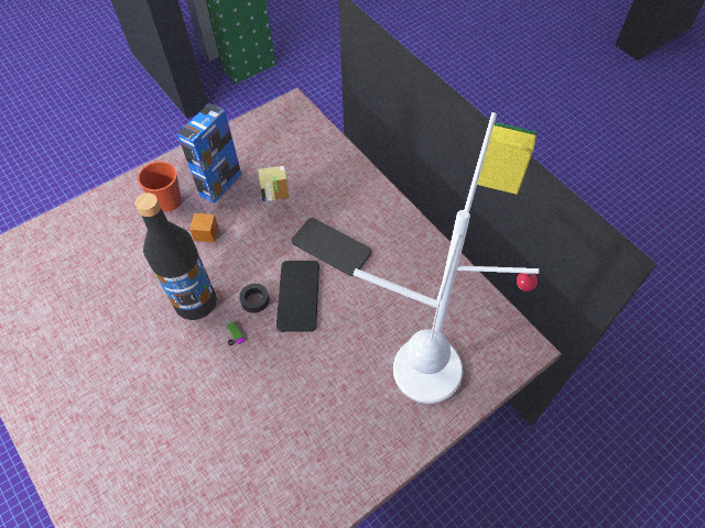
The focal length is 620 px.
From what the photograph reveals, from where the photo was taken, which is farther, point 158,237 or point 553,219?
point 553,219

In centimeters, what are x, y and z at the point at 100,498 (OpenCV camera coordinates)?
(-38.4, 36.0, 97.9)

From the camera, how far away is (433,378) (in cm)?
105.3

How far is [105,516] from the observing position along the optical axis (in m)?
0.966

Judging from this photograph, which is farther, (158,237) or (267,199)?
(267,199)

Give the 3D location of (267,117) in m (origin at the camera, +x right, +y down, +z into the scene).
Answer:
(-0.189, -0.327, 1.397)

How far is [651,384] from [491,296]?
2.980 feet

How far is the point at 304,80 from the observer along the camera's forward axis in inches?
95.63

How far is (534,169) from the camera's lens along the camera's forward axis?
3.580ft

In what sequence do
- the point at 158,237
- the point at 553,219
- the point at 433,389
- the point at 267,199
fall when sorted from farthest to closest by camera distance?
the point at 267,199, the point at 553,219, the point at 433,389, the point at 158,237

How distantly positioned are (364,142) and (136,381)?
84.8 centimetres

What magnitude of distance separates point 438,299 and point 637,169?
182.9cm

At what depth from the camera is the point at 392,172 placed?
157.4cm

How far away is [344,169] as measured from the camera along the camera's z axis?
1315 mm

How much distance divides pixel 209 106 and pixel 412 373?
2.004 ft

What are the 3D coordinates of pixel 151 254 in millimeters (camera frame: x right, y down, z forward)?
(-305, -14, 971)

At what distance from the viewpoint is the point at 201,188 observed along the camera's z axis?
1.251 m

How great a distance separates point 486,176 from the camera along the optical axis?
0.872 metres

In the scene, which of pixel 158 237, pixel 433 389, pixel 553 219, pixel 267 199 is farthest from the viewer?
pixel 267 199

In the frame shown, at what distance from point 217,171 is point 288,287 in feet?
0.904

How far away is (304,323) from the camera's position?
1.119m

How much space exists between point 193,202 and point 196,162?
12.5 cm
